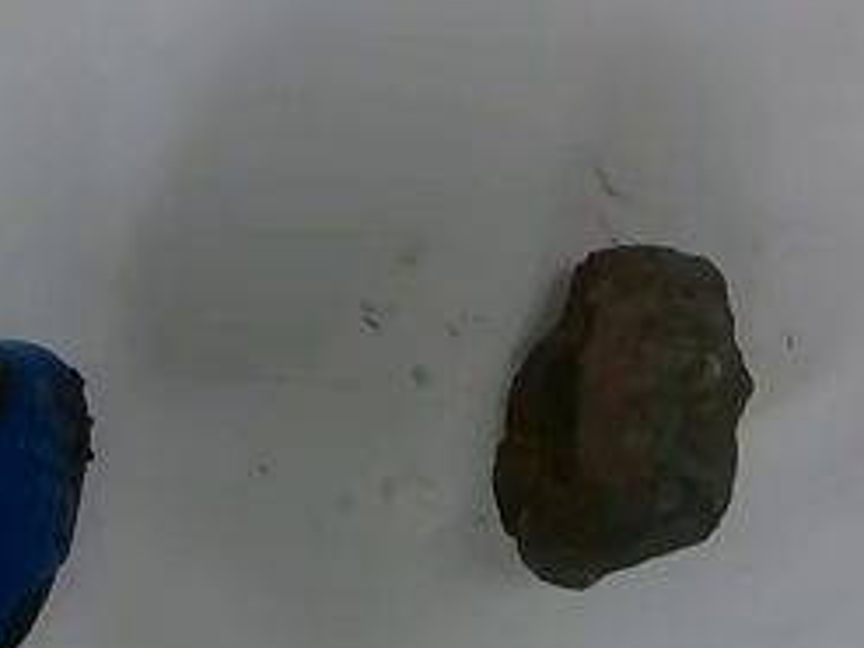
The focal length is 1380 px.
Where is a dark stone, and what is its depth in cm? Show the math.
Pixel: (617, 460)
Edges: (593, 582), (659, 249)
Apparent size = √((659 − 593)² + (582 − 249)²) = 339 px
True size ≈ 2.9 cm
Depth = focal length × true size / apparent size = 1380 × 2.9 / 339 = 11.8 cm
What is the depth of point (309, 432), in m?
0.132
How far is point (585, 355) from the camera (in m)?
0.113
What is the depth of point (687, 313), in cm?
11.5
